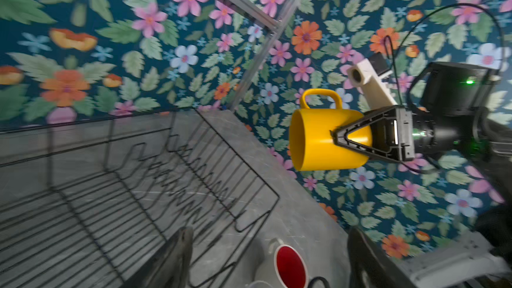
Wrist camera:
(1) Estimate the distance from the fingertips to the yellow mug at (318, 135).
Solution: Roughly 16.7 cm.
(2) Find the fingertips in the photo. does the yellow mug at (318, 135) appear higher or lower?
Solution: Higher.
